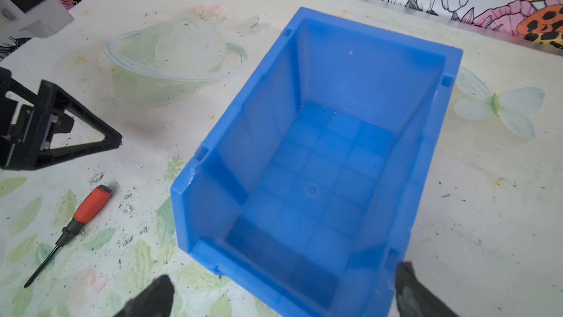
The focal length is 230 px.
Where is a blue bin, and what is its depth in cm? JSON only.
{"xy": [298, 187], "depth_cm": 26.7}
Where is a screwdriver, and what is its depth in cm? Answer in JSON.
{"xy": [95, 199], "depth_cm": 27.1}
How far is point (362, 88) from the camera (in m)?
0.252
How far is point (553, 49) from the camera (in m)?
0.336
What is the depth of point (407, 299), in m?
0.081
